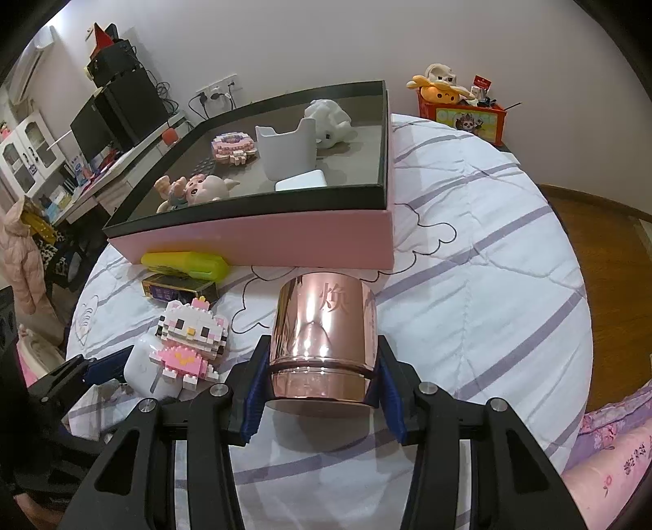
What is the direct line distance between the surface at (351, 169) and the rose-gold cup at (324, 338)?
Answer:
175 mm.
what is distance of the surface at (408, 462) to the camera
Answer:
85 mm.
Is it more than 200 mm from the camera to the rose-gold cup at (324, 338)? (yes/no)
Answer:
No.
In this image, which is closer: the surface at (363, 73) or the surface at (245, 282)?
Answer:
The surface at (245, 282).
